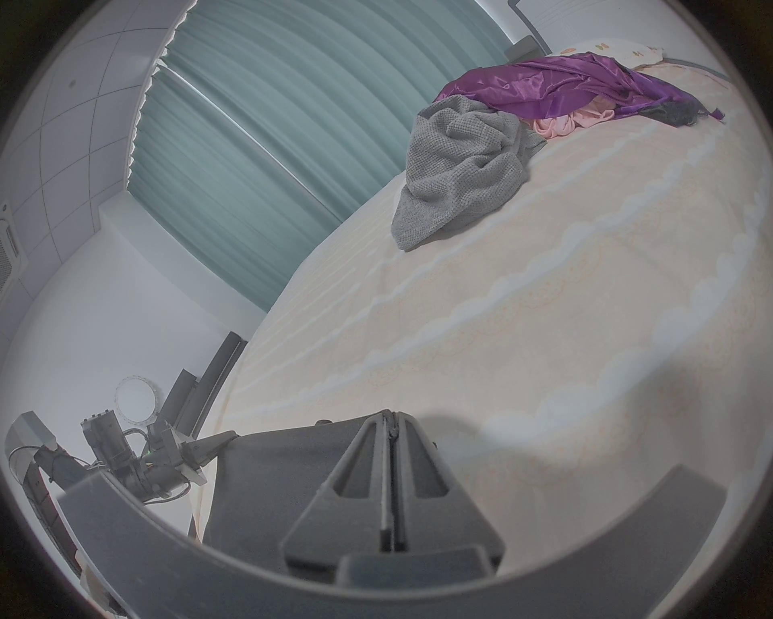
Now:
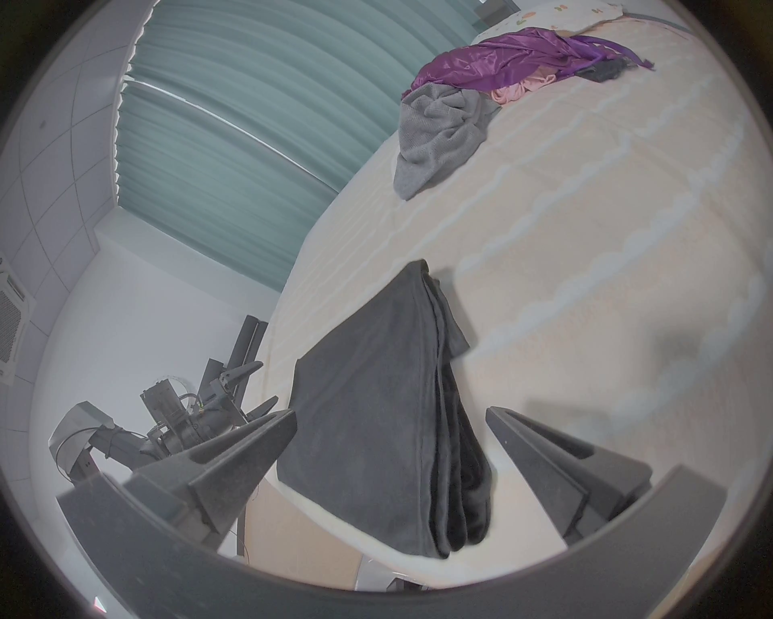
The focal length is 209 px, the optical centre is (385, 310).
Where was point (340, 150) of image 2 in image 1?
[350, 180]
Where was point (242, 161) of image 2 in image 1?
[251, 174]
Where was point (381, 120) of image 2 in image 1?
[394, 153]
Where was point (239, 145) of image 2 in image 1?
[250, 157]
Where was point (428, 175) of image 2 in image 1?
[442, 221]
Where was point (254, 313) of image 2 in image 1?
[238, 330]
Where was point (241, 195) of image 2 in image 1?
[244, 208]
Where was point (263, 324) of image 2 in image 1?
[243, 345]
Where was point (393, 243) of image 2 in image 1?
[375, 317]
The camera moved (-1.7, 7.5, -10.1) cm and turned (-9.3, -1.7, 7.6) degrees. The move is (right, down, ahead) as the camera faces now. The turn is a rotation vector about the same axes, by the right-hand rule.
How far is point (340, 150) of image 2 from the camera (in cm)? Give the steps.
In image 1: (350, 180)
Lens distortion: too large to triangulate
Depth by eye ≈ 124.5 cm
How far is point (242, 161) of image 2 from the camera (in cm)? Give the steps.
In image 1: (251, 174)
Lens distortion: too large to triangulate
Depth by eye ≈ 122.9 cm
